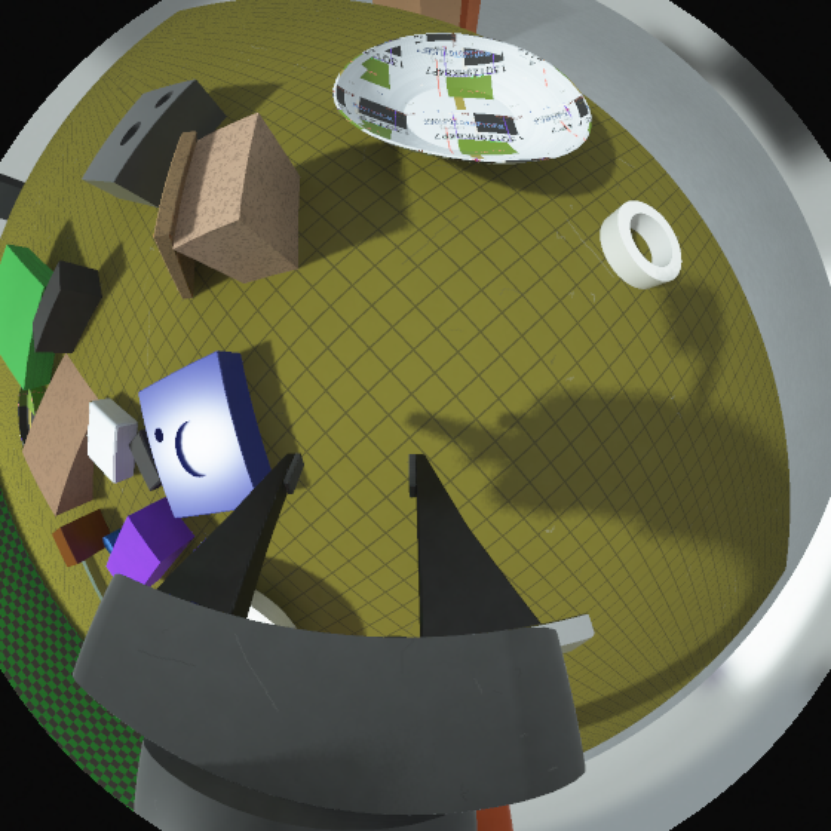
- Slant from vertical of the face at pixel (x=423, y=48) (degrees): 43
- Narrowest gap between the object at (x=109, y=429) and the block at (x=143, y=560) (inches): 1.2
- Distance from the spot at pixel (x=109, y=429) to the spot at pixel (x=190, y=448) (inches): 3.2
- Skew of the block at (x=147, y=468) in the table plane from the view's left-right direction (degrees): 60
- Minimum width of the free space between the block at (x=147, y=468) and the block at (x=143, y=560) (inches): 0.3
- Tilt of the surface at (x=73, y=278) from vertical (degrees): 0
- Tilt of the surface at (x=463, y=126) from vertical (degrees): 90
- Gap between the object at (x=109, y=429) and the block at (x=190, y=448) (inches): 1.3
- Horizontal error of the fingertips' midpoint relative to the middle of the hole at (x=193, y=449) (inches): 3.6
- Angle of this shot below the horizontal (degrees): 83
